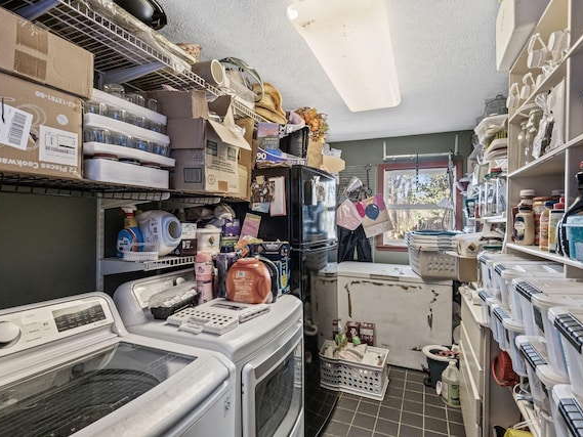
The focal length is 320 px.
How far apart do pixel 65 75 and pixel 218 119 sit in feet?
2.16

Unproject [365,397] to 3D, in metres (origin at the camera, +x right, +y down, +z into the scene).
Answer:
(0.57, 1.39, 2.46)

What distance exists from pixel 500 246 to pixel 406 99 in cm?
139

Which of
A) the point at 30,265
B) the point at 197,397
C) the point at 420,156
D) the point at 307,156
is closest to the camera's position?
the point at 197,397

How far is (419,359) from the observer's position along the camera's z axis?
285cm

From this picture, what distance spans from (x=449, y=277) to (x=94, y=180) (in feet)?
9.08

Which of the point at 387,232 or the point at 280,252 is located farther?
the point at 387,232

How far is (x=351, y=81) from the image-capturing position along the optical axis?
6.20 ft

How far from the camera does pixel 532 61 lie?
1.19 meters

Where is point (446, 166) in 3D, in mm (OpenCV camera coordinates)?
(1756, -594, 3560)

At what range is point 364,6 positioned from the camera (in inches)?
48.6

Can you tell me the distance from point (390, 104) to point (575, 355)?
6.59ft

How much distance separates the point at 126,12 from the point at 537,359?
159 centimetres

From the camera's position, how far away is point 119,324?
1.21 metres

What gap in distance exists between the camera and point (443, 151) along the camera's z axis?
3528 millimetres

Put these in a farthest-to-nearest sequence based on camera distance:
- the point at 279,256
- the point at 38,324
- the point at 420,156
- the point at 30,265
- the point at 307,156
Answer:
the point at 420,156, the point at 307,156, the point at 279,256, the point at 30,265, the point at 38,324

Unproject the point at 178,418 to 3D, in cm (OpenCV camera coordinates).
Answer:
(-27, 47, 76)

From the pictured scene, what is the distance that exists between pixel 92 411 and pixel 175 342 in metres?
0.40

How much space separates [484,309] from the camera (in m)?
1.59

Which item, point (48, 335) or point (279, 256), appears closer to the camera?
point (48, 335)

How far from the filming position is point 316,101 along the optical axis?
2605mm

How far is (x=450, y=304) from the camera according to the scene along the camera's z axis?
2.77 m
